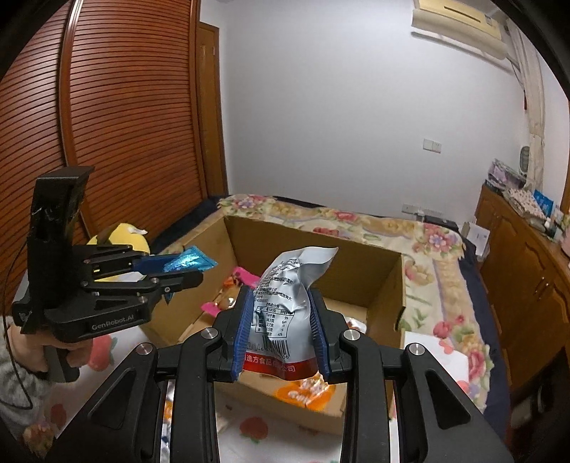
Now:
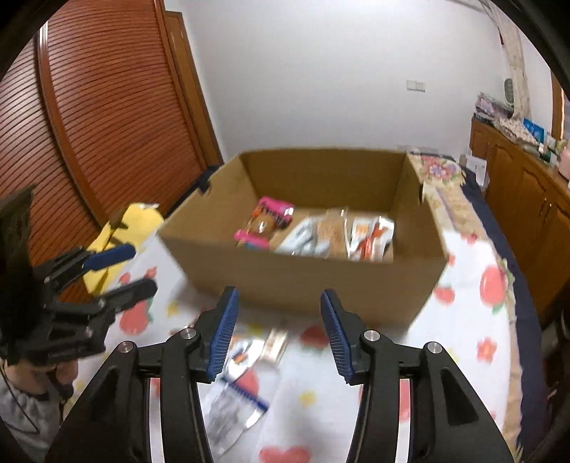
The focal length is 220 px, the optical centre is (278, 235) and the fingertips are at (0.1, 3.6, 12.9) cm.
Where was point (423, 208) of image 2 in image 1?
[396, 334]
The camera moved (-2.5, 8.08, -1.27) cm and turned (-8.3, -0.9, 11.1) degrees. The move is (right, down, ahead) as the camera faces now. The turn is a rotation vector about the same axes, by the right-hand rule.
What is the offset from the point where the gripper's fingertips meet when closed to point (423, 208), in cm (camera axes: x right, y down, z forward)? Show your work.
Same point in image 1: (396, 334)
Lens distortion: too large to triangulate
Depth by eye ~ 20.1 cm
Right of the camera ~ 15.7 cm
Down from the camera ~ -3.0 cm
Offset = (right, down, depth) - fingertips = (15.7, -3.0, 20.1) - (0.1, 3.6, 12.9) = (15.6, -6.6, 7.2) cm
Between the fingers? no
